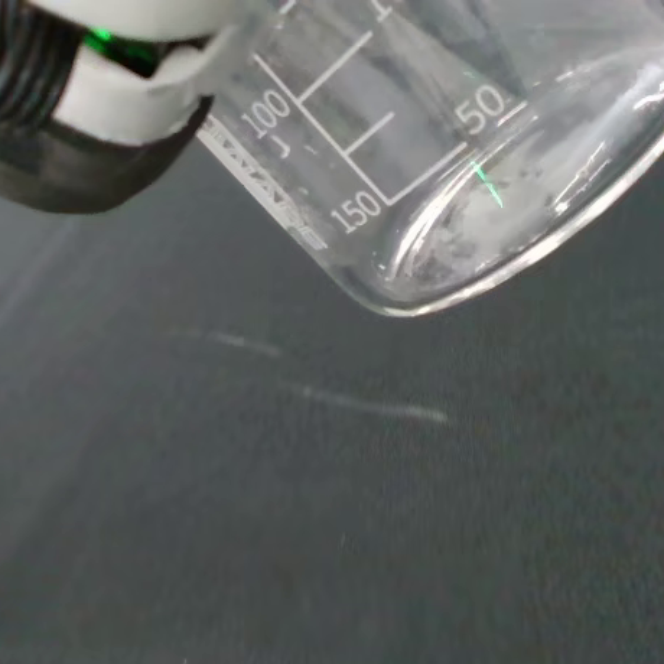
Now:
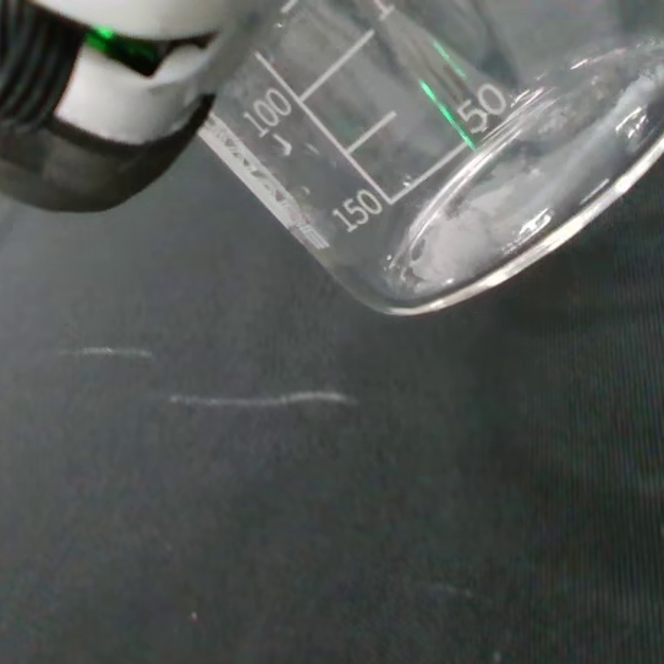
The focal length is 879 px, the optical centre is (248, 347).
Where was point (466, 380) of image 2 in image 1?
[538, 423]
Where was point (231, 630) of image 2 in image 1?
[371, 549]
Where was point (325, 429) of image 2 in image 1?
[434, 435]
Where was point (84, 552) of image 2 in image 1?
[242, 484]
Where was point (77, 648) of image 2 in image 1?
[247, 546]
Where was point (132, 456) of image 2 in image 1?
[274, 425]
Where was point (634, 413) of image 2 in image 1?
[645, 465]
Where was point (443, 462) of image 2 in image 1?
[521, 472]
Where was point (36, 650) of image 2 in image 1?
[212, 543]
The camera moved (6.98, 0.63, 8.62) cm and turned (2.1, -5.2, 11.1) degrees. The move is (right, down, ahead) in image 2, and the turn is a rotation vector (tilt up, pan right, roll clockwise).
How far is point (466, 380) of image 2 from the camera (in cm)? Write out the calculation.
Match in image 1: (538, 423)
Lens distortion: small
Corrected for the turn = (538, 423) rotated by (-2.1, 5.2, -11.1) degrees = (643, 391)
Parallax in x = 643 - 466 = 177 px
Pixels from centre = 643 - 248 = 395 px
Depth = (focal length * move right - pixels from centre * move ahead) / parallax = (879 * 6.98 - 395 * 8.62) / 177 = (6135.42 - 3404.9) / 177 = 2730.52 / 177 = 15.4 cm
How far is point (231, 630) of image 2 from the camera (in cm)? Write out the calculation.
Match in image 1: (371, 549)
Lens distortion: small
Corrected for the turn = (371, 549) rotated by (-2.1, 5.2, -11.1) degrees = (496, 551)
Parallax in x = 496 - 231 = 265 px
Pixels from centre = 496 - 248 = 248 px
Depth = (focal length * move right - pixels from centre * move ahead) / parallax = (879 * 6.98 - 248 * 8.62) / 265 = (6135.42 - 2137.76) / 265 = 3997.66 / 265 = 15.1 cm
